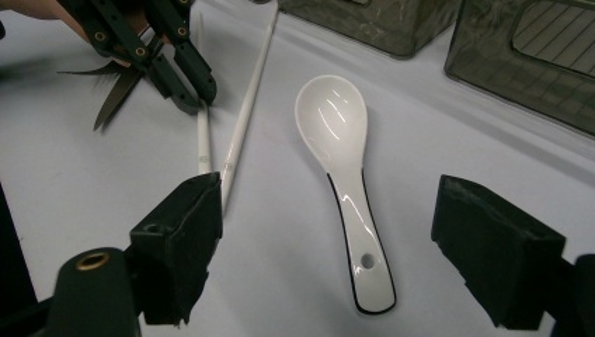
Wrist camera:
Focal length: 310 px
<question>Taking depth into account, what's the distance between point (x=409, y=184) and the white soup spoon at (x=336, y=132)?
[A] 3.6 centimeters
[B] 5.3 centimeters
[C] 7.9 centimeters</question>
<answer>[B]</answer>
<question>Camera distance of the white soup spoon at (x=336, y=132)?
[A] 18.7 centimeters
[B] 29.4 centimeters</question>
<answer>[A]</answer>
<question>How far is point (x=221, y=135) from where the picture was taken?
[A] 11.2 centimeters
[B] 20.7 centimeters
[C] 38.2 centimeters
[D] 70.4 centimeters</question>
<answer>[B]</answer>
<question>What's the distance to point (x=409, y=184) from the camera position?
[A] 16.2 centimeters
[B] 10.6 centimeters
[C] 6.9 centimeters</question>
<answer>[A]</answer>
<question>How far is point (x=260, y=128) away from point (x=501, y=122)?
[A] 125.1 centimeters
[B] 14.6 centimeters
[C] 29.9 centimeters
[D] 61.2 centimeters</question>
<answer>[B]</answer>
<question>Point (x=382, y=195) — depth?
[A] 32.1 centimeters
[B] 16.1 centimeters</question>
<answer>[B]</answer>
<question>Which sits in front relative to the camera, point (x=444, y=288) or point (x=484, y=113)?
[A] point (x=444, y=288)
[B] point (x=484, y=113)</question>
<answer>[A]</answer>
